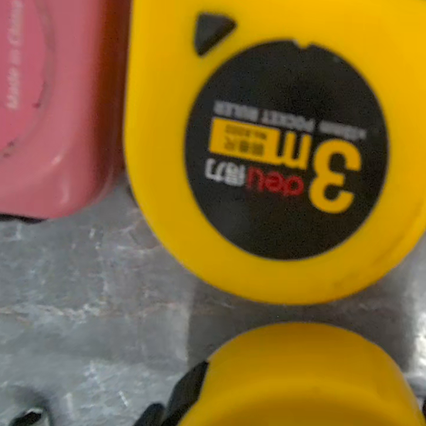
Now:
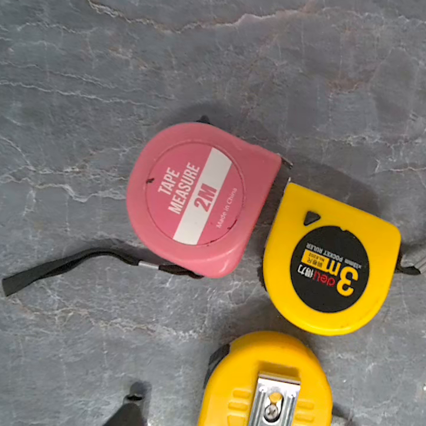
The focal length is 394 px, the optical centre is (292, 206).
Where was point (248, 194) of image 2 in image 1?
[53, 9]
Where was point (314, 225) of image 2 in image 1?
[225, 50]
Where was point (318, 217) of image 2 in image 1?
[230, 25]
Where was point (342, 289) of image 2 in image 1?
[326, 198]
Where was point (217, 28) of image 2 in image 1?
out of view
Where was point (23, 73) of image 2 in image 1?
out of view
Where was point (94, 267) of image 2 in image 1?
out of view
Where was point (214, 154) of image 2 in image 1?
out of view
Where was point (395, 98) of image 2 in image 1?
out of view
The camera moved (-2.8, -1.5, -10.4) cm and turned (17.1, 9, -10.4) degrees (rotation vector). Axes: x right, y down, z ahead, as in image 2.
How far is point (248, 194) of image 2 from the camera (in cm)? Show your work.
Same point in image 1: (53, 9)
Lens distortion: small, but non-square pixels can throw off triangulation
Depth ≈ 17.2 cm
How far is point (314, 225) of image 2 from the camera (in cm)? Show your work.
Same point in image 1: (225, 50)
Lens distortion: small, but non-square pixels can throw off triangulation
Depth ≈ 17.0 cm
